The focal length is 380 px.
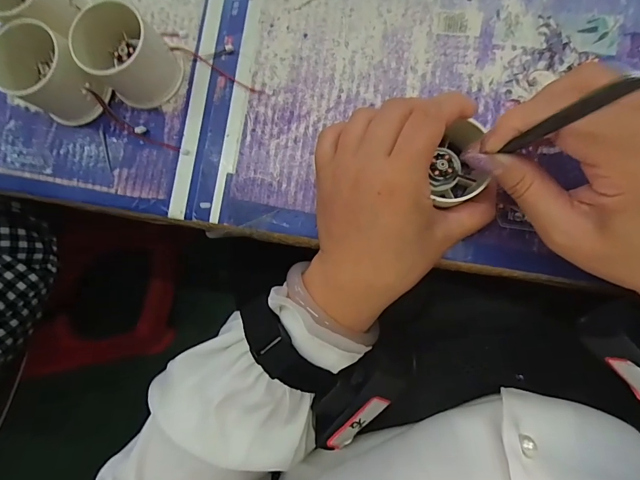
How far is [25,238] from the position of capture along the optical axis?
47.3 cm

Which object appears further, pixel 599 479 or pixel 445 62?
pixel 445 62

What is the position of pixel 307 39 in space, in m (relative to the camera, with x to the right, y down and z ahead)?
(-0.009, -0.148, 0.273)

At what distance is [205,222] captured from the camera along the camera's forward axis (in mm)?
276

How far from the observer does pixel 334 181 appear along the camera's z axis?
22.9 cm

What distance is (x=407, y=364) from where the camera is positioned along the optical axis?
26.3 centimetres

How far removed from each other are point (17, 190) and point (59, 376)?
0.726 m

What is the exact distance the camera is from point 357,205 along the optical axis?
213 millimetres

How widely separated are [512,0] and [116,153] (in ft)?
1.003

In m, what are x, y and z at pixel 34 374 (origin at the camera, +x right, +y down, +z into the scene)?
(-0.563, 0.262, 0.774)

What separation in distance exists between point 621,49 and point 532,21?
0.061 m

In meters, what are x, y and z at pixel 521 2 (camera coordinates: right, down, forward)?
(0.140, -0.165, 0.257)

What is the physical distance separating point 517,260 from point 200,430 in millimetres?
229

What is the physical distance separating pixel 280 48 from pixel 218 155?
92mm

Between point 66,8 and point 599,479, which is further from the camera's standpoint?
point 66,8

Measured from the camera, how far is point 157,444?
0.253m

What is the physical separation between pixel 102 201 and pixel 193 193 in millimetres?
68

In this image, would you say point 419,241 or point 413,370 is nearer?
point 419,241

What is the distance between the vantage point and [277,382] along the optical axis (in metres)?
0.238

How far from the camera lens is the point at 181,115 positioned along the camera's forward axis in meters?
0.282

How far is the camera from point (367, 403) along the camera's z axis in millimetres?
248
